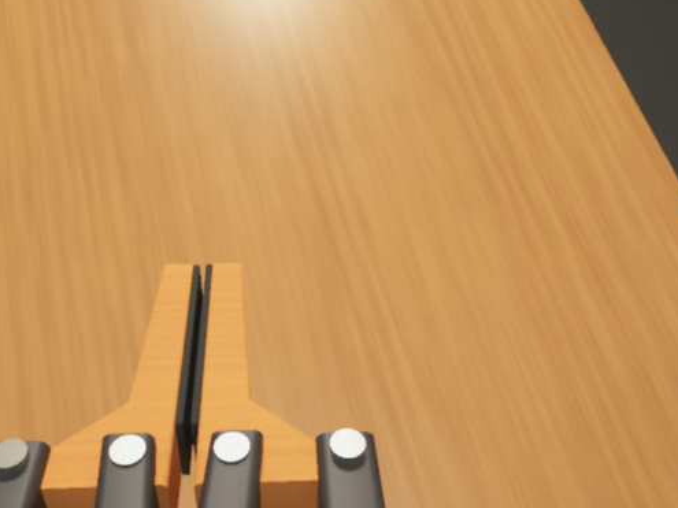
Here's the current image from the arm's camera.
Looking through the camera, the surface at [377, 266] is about 30.9 cm away.
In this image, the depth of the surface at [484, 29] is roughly 36.6 cm.
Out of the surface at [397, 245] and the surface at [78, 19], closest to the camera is the surface at [397, 245].
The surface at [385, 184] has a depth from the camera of 32.6 cm.
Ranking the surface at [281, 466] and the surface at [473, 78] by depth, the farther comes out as the surface at [473, 78].
